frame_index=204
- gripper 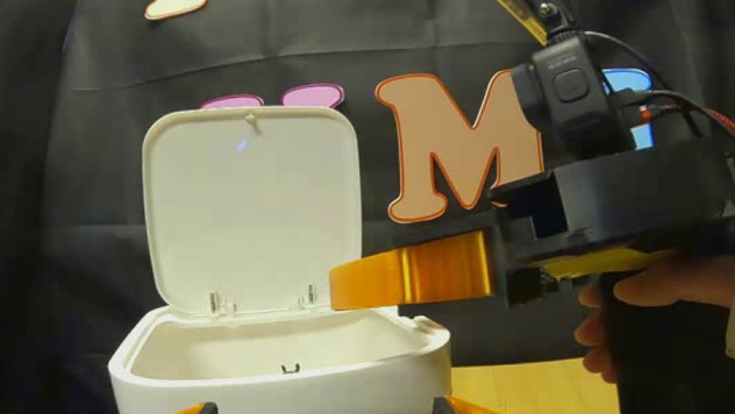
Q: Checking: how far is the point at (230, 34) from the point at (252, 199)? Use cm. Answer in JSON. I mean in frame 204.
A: {"answer_cm": 63.2}
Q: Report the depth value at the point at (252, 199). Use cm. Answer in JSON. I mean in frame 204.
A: {"answer_cm": 35.2}
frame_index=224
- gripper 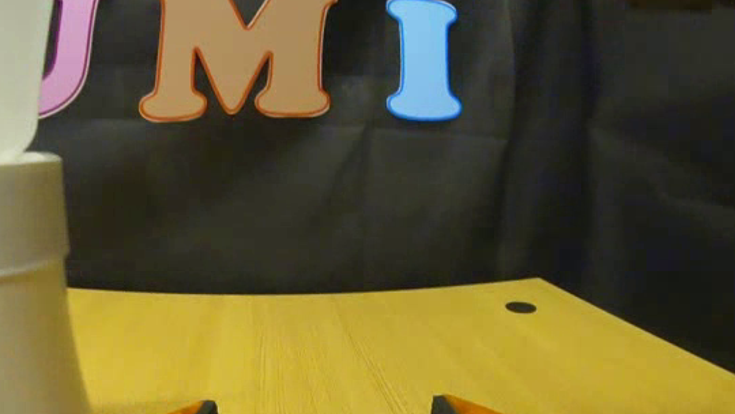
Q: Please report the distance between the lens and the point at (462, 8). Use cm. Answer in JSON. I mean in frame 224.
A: {"answer_cm": 76.2}
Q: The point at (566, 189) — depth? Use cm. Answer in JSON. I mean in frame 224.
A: {"answer_cm": 81.4}
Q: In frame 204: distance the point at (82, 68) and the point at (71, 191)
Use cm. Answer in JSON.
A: {"answer_cm": 34.2}
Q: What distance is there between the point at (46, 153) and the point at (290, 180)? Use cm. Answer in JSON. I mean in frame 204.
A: {"answer_cm": 81.2}
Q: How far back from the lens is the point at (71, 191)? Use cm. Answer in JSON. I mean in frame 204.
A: {"answer_cm": 82.6}
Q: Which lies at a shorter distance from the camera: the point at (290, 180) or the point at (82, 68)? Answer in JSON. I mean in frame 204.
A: {"answer": "point at (290, 180)"}
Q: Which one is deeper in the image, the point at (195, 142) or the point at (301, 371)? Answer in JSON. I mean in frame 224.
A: {"answer": "point at (195, 142)"}
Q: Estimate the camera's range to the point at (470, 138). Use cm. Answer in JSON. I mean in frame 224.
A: {"answer_cm": 81.2}
